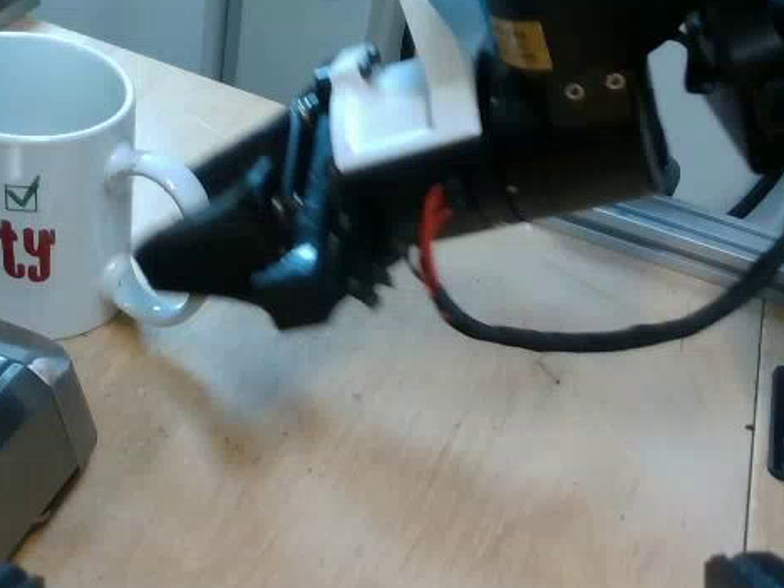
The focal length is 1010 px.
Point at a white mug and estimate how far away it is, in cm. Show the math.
Pixel: (22, 123)
Opposite edges: (43, 36), (79, 332)
Size in the image = √((79 - 43)² + (332 - 36)²) = 298 px
Real size ≈ 11.7 cm
Distance from the camera = focal length · real size / size in the image = 1010 · 11.7 / 298 = 39.7 cm
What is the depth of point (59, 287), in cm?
40.1
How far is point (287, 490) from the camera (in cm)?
38.4
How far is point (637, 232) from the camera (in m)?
0.533
